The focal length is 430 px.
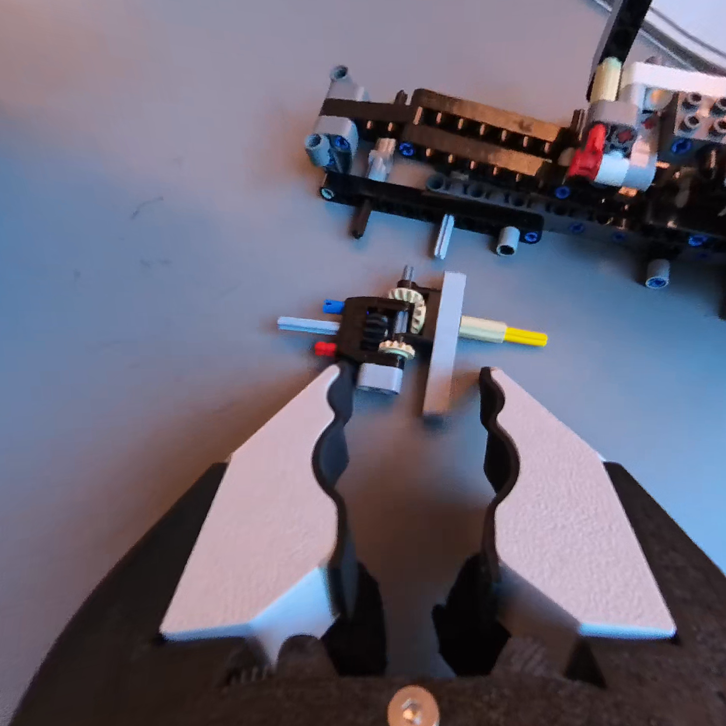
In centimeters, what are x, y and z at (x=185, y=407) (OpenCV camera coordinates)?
(-6.0, 1.7, 16.1)

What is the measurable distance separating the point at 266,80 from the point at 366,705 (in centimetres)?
23.3

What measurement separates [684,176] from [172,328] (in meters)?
0.181

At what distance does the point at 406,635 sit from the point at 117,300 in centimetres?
15.8

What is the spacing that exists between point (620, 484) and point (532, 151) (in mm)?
131

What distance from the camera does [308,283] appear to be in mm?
173

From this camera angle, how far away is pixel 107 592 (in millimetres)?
69

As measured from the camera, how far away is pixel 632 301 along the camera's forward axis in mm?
153

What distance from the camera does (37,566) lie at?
14.8 cm

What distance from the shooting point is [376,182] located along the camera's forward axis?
17.4 cm

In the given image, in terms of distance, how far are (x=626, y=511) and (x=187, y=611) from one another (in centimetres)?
7.6

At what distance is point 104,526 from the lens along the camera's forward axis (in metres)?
0.150

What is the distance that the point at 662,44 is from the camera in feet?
0.637

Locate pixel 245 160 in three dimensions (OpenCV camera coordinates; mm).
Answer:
(-45, -80, 197)

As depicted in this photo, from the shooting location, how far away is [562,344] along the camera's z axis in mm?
151

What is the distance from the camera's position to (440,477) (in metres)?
0.140

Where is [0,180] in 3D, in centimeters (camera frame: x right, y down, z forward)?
(-14.2, -7.0, 20.7)
